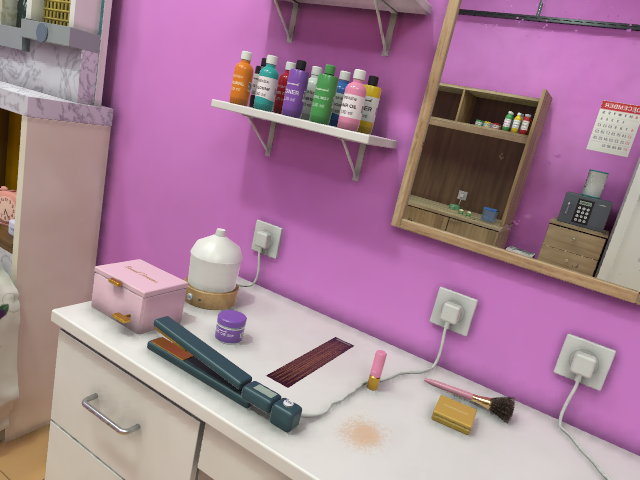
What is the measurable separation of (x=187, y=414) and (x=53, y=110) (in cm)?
102.0

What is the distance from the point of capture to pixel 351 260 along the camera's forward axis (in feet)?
3.81

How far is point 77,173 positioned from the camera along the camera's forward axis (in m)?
1.49

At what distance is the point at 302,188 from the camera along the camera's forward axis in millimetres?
1211

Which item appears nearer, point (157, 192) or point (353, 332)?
point (353, 332)

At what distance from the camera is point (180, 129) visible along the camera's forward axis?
4.602ft

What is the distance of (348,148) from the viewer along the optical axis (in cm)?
113.5

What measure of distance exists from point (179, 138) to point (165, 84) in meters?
0.17

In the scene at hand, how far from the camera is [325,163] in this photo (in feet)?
3.84

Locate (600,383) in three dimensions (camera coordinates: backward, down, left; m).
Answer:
(-0.907, 0.268, -0.523)

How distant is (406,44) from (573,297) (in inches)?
24.27

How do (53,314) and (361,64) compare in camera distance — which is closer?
(53,314)

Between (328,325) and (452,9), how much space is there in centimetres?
72.6

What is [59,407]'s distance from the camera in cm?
98.5

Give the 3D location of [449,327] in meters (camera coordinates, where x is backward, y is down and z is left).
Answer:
(-1.044, 0.188, -0.278)

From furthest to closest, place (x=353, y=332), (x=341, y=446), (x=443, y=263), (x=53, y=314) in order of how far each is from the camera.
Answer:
1. (x=353, y=332)
2. (x=443, y=263)
3. (x=53, y=314)
4. (x=341, y=446)

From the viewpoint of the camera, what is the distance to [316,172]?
1185mm

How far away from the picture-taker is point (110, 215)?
160.2cm

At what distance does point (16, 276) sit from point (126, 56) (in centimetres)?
73.6

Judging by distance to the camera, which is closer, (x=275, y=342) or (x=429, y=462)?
(x=429, y=462)

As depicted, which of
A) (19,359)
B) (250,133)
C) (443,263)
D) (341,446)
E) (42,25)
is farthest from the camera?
(19,359)

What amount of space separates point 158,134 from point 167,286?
0.68 meters

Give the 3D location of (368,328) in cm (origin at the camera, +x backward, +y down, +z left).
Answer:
(-115.5, 21.0, -11.5)
